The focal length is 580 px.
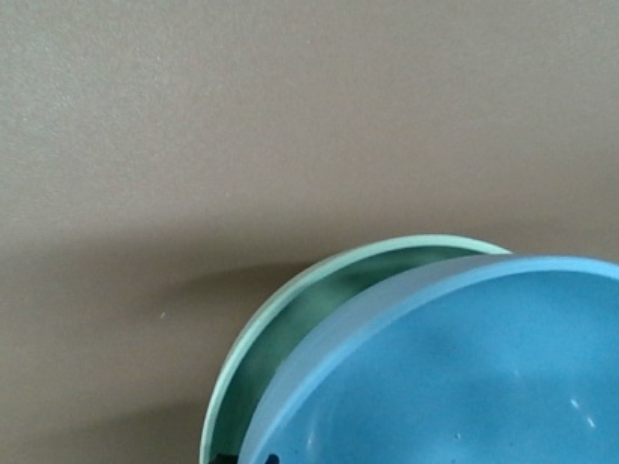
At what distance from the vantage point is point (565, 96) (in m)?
0.247

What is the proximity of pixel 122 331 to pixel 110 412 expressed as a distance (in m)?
0.032

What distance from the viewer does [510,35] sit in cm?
23.7

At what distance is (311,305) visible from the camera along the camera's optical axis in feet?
0.625

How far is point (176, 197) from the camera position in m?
0.210

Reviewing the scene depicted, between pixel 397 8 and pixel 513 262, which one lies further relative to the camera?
pixel 397 8

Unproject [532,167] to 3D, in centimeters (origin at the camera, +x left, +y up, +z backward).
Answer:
(-9.1, 2.6, -24.6)

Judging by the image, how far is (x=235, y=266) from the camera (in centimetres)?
21.8

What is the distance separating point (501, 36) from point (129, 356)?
0.618ft

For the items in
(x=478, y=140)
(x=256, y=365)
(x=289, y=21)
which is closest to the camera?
(x=256, y=365)

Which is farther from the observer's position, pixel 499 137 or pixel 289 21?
pixel 499 137

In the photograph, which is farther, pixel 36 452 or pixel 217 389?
pixel 36 452

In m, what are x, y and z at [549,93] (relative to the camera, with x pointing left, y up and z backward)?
(-0.096, 0.055, -0.244)

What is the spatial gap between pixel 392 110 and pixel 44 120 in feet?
0.415

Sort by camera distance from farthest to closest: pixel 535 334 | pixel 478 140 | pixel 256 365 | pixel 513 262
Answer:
pixel 478 140 > pixel 256 365 > pixel 535 334 > pixel 513 262

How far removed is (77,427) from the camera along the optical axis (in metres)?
0.209

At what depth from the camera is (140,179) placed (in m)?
0.206

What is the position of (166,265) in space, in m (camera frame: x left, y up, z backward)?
(0.053, -0.012, -0.211)

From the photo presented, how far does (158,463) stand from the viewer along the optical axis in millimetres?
219

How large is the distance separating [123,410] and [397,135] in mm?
148

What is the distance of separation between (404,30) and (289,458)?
0.159m

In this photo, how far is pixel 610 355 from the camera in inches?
6.17
